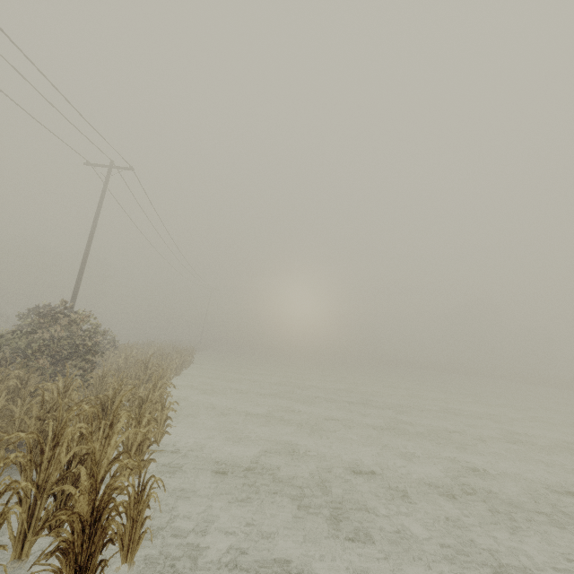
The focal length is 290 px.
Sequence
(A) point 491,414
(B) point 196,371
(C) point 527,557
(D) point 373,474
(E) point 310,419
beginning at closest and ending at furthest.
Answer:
(C) point 527,557
(D) point 373,474
(E) point 310,419
(A) point 491,414
(B) point 196,371

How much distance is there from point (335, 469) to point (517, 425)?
1351cm

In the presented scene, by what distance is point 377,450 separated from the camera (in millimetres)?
9219

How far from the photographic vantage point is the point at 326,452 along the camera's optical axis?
28.3 feet

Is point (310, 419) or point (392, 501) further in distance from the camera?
point (310, 419)

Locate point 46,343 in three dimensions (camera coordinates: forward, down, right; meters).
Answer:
(9.43, 1.87, -7.91)

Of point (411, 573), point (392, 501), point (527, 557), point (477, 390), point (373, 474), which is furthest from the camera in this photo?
point (477, 390)

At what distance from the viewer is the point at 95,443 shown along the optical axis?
4176 millimetres

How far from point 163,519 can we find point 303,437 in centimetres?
584

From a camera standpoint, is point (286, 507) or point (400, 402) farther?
point (400, 402)

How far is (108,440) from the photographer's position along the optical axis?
4648mm

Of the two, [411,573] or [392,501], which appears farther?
[392,501]

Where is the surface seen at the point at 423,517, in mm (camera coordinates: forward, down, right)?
(5645, 4542, 2690)

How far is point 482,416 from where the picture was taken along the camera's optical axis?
1664 cm

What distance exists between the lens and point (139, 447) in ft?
19.1

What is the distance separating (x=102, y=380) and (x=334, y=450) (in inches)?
312

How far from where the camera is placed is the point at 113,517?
10.2 feet

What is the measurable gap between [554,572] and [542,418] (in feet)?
61.0

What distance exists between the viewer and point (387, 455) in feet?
29.2

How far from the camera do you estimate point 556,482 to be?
809 centimetres
